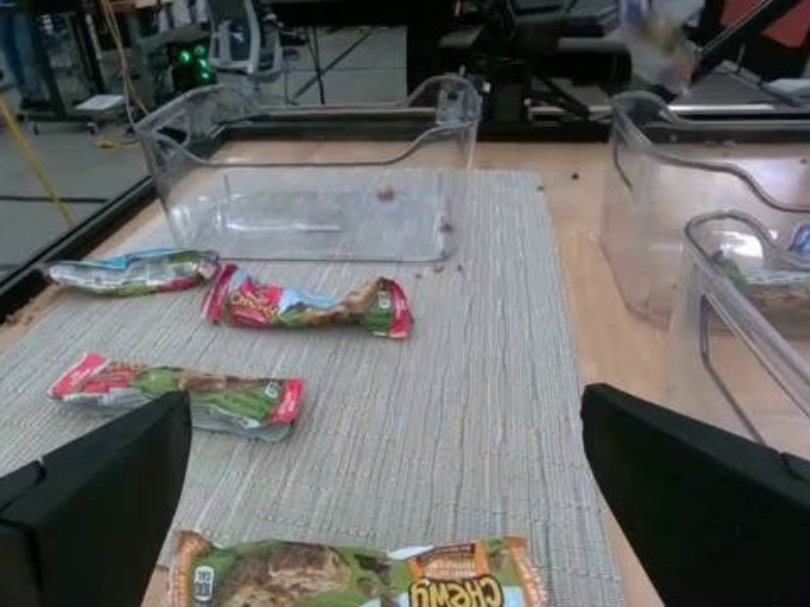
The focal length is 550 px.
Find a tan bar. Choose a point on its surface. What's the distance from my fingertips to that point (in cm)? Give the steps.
Where the fingertips would meet: at (382, 404), depth ≈ 11.0 cm
Tan bar: at (345, 572), depth ≈ 19.8 cm
Ahead = object depth - fingertip depth = 19.8 - 11.0 = 8.8 cm
Right of the fingertips ≈ -0.5 cm
Down from the fingertips ≈ 7.7 cm
Distance = sqrt(ahead^2 + right^2 + down^2) = sqrt(8.8^2 + (-0.5)^2 + 7.7^2) = 11.7 cm
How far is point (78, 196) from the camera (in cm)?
315.9
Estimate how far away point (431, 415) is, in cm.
28.8
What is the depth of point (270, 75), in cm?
356.6
